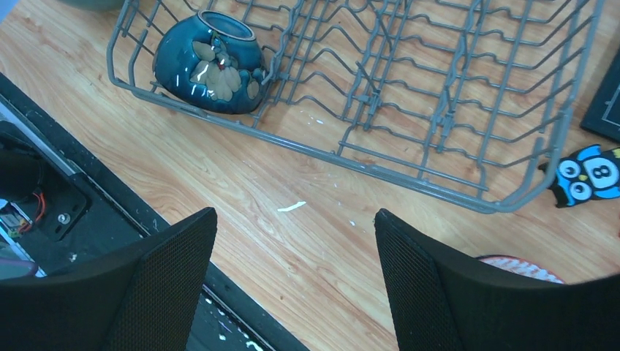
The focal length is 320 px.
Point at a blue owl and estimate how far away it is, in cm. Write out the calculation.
Pixel: (586, 180)
Edges: (580, 150), (590, 199)
Size in pixels = √((590 - 580)² + (199 - 150)²) = 50 px
Actual size ≈ 4.9 cm
Depth = focal length · actual size / size in pixels = 320 · 4.9 / 50 = 31.4 cm
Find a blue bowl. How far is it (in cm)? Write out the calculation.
Pixel: (210, 67)
Edges: (162, 39), (262, 82)
Size in pixels = √((262 - 162)² + (82 - 39)²) = 109 px
Actual size ≈ 10.4 cm
Depth = focal length · actual size / size in pixels = 320 · 10.4 / 109 = 30.5 cm
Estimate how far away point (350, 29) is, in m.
0.393
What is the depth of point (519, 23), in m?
0.358
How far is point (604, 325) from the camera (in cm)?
3.9
